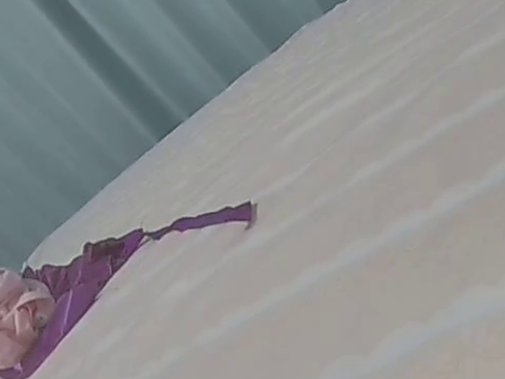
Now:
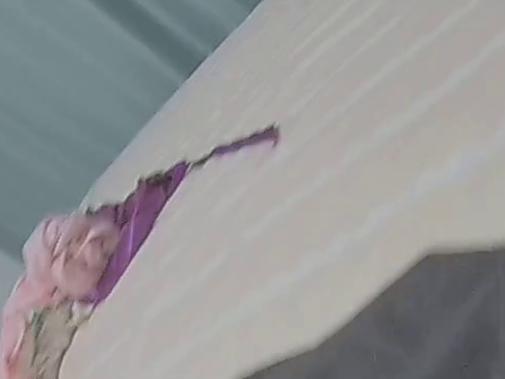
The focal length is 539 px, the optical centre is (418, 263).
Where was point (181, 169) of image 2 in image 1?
[135, 239]
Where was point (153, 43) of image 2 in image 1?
[131, 100]
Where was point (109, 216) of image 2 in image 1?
[47, 281]
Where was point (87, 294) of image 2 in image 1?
[10, 367]
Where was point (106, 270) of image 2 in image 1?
[35, 343]
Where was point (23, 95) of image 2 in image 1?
out of view
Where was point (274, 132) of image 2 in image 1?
[249, 210]
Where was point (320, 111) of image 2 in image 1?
[310, 192]
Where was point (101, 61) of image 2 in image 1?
[72, 113]
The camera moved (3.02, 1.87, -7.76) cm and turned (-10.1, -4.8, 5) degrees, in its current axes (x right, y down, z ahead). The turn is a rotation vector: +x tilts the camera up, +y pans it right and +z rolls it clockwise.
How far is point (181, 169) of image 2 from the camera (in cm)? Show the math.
Same point in image 1: (135, 239)
Lens distortion: too large to triangulate
Depth by eye ~ 67.4 cm
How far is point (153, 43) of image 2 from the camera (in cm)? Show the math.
Same point in image 1: (131, 100)
Lens distortion: too large to triangulate
Depth by eye ~ 156.5 cm
